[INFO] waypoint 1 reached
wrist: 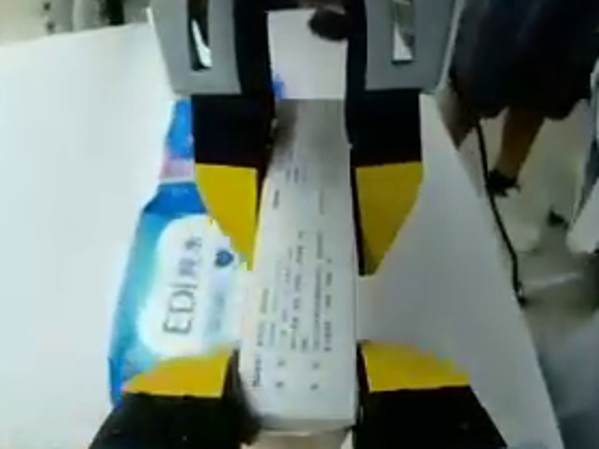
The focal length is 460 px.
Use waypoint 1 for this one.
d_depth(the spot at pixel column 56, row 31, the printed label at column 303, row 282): 194.2 cm
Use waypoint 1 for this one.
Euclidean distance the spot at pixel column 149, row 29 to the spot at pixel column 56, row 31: 201.2 cm
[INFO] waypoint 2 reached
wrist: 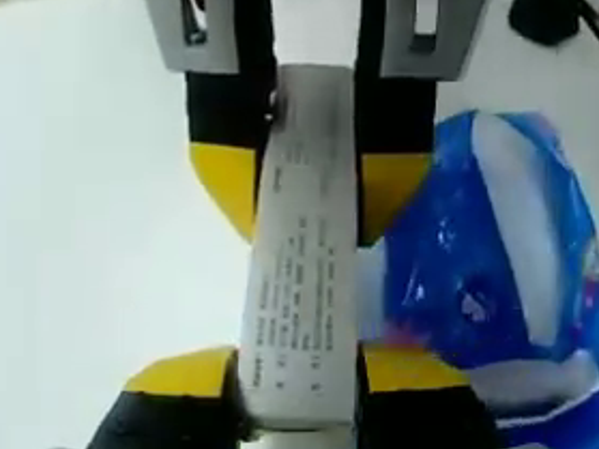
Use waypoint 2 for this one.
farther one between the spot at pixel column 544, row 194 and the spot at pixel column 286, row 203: The spot at pixel column 544, row 194
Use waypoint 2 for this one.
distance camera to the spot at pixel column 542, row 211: 15.3 cm
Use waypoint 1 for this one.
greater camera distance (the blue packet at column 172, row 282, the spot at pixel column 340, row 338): The blue packet at column 172, row 282
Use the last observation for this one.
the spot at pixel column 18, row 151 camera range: 24.0 cm
